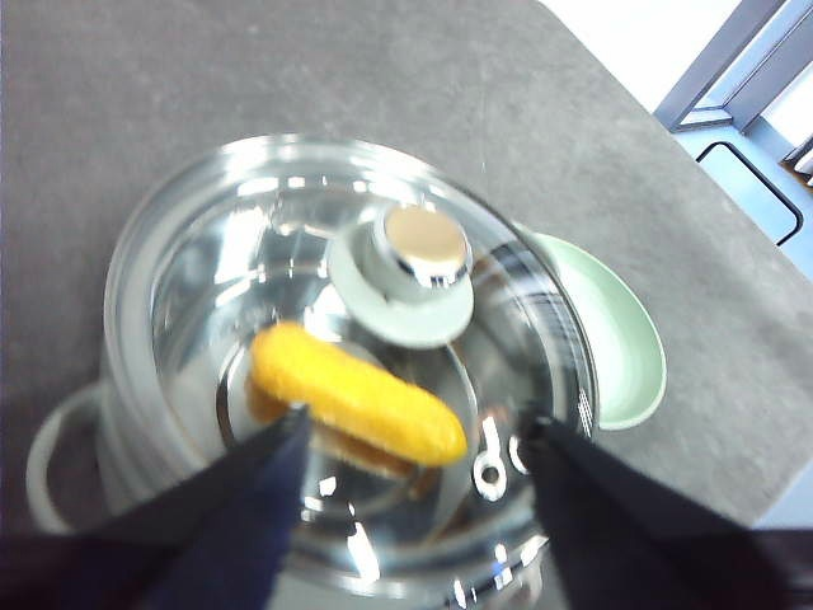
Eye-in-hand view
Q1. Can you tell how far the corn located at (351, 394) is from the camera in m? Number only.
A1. 0.318

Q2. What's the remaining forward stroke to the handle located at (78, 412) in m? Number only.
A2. 0.082

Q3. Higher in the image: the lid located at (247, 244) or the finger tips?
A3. The lid located at (247, 244).

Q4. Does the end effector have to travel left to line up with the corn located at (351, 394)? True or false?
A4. True.

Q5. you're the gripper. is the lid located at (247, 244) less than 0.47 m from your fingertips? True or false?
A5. True.

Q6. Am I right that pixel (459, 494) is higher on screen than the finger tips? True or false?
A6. False.

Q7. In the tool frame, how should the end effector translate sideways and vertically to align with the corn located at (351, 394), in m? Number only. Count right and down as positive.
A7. (-0.036, 0.086)

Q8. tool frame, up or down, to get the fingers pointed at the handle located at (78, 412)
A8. down

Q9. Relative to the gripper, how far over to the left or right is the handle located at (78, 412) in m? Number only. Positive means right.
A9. -0.132

